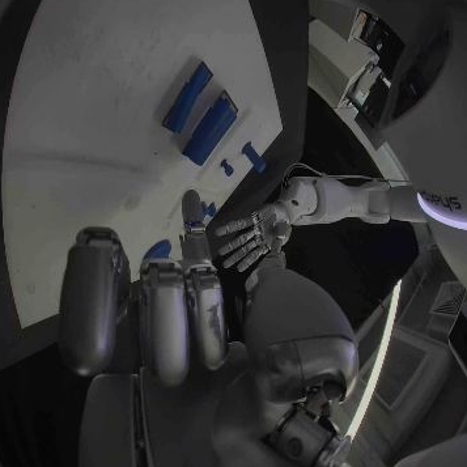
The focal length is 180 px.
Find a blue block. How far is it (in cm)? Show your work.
Location: (221, 115)
Endpoints: (189, 159), (231, 102)
Size in pixels = sqrt((231 - 189)^2 + (159 - 102)^2) = 71 px
True size: about 6.8 cm
Distance from the camera = focal length * true size / size in pixels = 180 * 6.8 / 71 = 17.2 cm
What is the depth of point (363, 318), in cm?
109.1
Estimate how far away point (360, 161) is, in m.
1.040
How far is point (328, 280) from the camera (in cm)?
111.4
